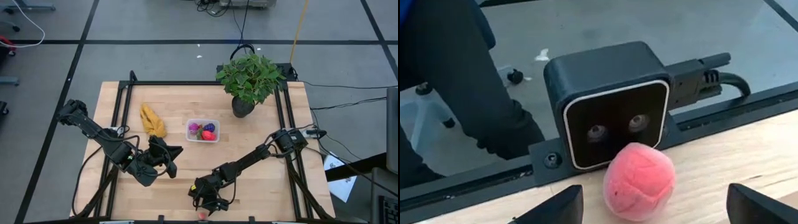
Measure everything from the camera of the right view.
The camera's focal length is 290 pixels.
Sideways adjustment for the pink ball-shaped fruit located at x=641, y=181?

That's 0.5 cm to the left.

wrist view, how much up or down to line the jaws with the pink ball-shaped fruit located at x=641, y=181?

You need 0.3 cm up.

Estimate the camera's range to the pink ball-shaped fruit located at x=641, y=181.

11.3 cm.

